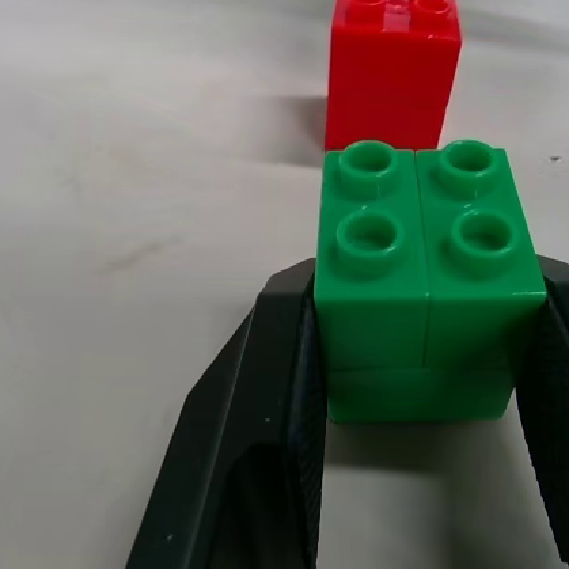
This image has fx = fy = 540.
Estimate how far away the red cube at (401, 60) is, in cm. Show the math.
True span ≈ 2.9 cm
Edge pixels: (329, 57), (456, 63)
Apparent span = sqrt((456 - 329)^2 + (63 - 57)^2) = 127 px
Distance = focal length * true span / apparent span = 540 * 2.9 / 127 = 12.3 cm
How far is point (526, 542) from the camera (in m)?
0.079
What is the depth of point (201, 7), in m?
0.190
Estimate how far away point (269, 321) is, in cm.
7.4
